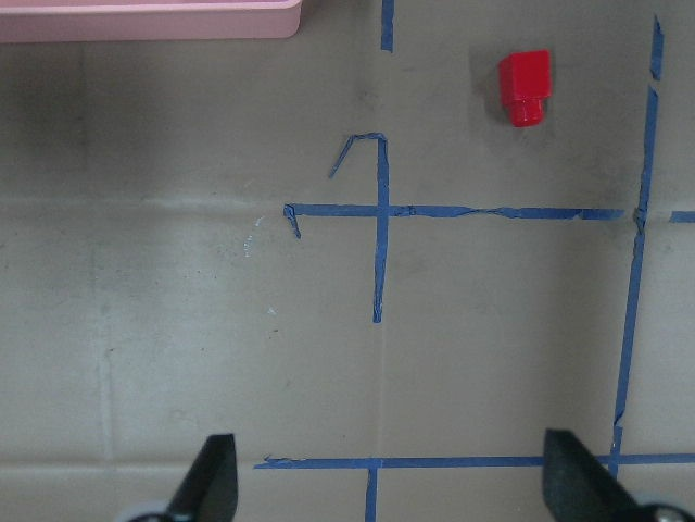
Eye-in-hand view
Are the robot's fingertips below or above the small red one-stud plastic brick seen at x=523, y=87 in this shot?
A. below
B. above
A. below

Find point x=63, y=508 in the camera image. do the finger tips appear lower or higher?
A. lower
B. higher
B. higher

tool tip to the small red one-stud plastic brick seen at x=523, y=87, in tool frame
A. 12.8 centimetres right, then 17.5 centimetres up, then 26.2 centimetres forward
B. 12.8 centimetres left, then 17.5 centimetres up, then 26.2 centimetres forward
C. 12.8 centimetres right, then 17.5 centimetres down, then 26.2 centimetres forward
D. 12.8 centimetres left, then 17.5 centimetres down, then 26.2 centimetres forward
A. 12.8 centimetres right, then 17.5 centimetres up, then 26.2 centimetres forward

